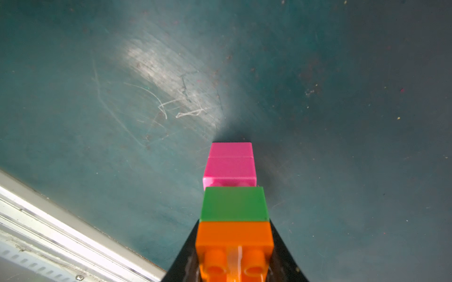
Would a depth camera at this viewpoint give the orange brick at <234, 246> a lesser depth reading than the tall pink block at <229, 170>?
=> Yes.
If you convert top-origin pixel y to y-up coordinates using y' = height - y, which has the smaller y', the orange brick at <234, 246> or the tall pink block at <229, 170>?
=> The orange brick.
